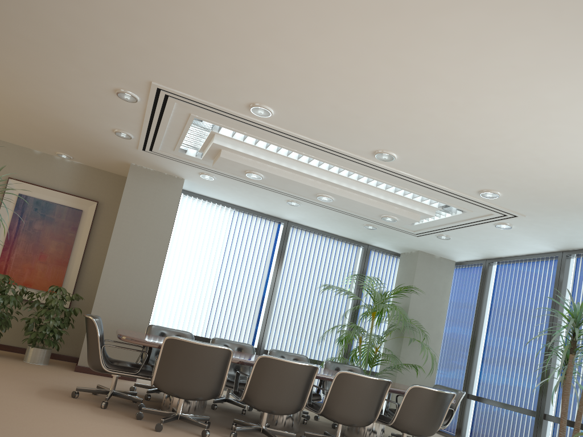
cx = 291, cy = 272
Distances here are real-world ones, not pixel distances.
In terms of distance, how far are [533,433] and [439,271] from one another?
10.5 ft

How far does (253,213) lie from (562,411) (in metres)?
5.36

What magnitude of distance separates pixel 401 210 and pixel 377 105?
8.06 feet

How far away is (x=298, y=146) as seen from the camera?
5316 millimetres

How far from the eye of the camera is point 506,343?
305 inches

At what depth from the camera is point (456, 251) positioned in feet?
27.6

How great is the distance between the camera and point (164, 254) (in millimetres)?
7370

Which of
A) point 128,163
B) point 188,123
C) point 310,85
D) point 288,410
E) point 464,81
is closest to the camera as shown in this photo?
point 464,81

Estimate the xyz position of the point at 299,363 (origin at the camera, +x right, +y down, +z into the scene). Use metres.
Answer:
(0.07, 0.87, 4.74)

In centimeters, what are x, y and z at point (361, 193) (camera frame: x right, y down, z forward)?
(86, -95, 611)

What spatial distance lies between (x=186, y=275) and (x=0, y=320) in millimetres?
2711

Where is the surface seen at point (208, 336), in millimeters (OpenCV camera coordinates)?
(-1377, 1059, 8289)

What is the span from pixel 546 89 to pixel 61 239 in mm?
6848

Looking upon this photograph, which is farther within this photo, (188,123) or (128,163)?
(128,163)

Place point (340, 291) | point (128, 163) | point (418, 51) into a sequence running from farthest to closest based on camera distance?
point (340, 291) → point (128, 163) → point (418, 51)

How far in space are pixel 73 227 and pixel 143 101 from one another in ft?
11.5

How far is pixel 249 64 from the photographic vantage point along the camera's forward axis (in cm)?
387

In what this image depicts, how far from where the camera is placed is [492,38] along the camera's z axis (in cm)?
300

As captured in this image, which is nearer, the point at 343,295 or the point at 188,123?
the point at 188,123

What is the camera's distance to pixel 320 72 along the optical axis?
3781mm

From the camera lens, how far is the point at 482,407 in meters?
7.96

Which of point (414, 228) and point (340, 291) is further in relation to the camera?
point (340, 291)

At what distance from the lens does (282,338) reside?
8780mm
